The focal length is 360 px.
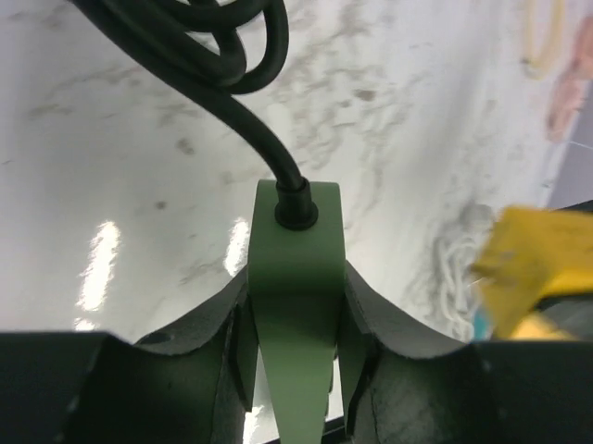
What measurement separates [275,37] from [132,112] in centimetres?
10.0

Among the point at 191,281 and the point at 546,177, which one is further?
the point at 546,177

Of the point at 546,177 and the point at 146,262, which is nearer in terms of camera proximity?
the point at 146,262

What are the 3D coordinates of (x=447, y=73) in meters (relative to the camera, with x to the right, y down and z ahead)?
(0.139, -0.144, 0.345)

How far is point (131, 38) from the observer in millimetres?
73

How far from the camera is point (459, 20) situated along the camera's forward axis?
33.4cm

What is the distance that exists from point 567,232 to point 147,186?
0.216 metres

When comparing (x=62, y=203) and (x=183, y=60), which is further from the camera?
(x=62, y=203)

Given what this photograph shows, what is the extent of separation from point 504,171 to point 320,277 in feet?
1.660

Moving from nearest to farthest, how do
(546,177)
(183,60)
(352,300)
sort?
(183,60), (352,300), (546,177)

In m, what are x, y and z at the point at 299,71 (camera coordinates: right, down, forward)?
(-0.001, -0.096, 0.229)

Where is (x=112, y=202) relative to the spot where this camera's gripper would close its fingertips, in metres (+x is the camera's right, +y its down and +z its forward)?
(-0.090, -0.029, 0.026)

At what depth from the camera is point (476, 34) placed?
36.3 centimetres

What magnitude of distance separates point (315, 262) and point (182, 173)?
12.0 cm

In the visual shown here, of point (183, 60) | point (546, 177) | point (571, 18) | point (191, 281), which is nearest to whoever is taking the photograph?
point (183, 60)

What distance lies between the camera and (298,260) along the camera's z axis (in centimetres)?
10.4

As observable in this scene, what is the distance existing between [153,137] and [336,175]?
14.0cm

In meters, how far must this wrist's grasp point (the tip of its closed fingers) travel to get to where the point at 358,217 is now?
0.170

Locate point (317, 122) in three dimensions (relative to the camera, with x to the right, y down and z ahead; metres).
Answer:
(0.011, -0.070, 0.251)

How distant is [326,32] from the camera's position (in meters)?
0.235

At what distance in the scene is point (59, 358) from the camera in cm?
3.3

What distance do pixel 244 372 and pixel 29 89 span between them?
0.456 feet

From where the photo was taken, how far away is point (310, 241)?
0.109 metres

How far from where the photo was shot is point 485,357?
3.5cm

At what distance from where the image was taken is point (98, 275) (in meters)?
0.179

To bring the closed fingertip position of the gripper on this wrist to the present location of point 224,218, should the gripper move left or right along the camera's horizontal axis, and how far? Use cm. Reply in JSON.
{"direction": "left", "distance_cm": 4.5}

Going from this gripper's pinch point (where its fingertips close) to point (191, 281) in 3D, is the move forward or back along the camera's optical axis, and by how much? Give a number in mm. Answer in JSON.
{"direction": "forward", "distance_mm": 68}
